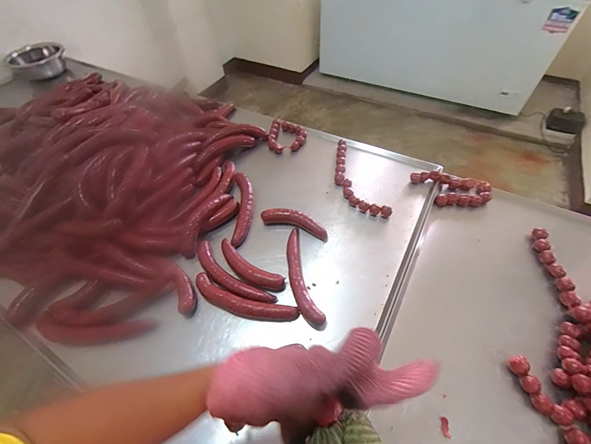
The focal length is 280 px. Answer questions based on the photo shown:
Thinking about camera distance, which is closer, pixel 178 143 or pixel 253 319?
pixel 253 319

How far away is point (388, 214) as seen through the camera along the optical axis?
87.0 centimetres

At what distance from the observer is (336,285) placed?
76.0 cm

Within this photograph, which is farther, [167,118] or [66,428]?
[167,118]

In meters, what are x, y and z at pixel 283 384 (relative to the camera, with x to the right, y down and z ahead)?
(-0.013, 0.182, 0.314)

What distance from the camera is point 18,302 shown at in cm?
71.0

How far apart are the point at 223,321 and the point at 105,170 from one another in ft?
1.955

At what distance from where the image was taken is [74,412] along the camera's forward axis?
0.320 metres

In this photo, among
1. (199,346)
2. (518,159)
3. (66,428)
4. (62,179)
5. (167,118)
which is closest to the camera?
(66,428)

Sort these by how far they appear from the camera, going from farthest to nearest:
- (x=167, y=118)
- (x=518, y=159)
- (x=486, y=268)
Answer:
(x=518, y=159) → (x=167, y=118) → (x=486, y=268)

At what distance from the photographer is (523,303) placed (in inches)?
27.92

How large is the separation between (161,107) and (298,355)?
4.098 ft

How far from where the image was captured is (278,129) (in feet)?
3.957

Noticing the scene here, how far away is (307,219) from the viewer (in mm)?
854

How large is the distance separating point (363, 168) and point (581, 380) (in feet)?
2.493

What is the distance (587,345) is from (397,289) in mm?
426

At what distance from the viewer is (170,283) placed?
2.524ft

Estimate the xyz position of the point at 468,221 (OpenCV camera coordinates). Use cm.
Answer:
(54.7, -0.2, 88.6)

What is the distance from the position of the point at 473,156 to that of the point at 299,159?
1911mm

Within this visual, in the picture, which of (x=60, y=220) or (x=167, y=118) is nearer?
(x=60, y=220)

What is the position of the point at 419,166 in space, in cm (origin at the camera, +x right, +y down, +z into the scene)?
(44.7, -20.0, 101.1)

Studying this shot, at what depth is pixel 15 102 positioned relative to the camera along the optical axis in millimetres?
1520

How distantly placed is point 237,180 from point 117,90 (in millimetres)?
852
